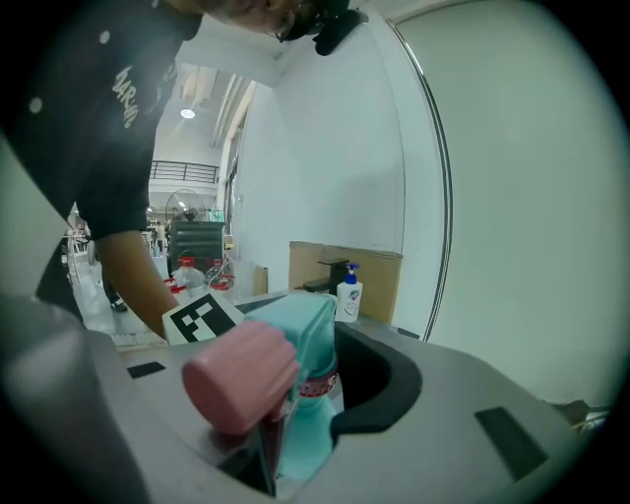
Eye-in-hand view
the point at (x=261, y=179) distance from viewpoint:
133.8 centimeters.
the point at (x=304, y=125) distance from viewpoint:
78.7 centimeters.
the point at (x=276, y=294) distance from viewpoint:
56.9 centimeters.
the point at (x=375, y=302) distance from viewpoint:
43.9 centimeters.
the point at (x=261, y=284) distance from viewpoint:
120.0 centimeters.
